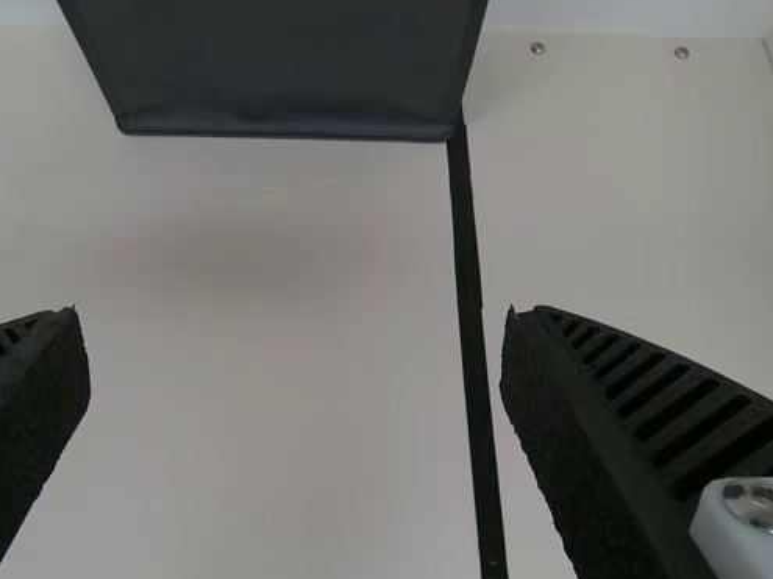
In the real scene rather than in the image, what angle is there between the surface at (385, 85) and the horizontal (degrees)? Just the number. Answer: 88
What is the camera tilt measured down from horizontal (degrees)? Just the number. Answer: 65
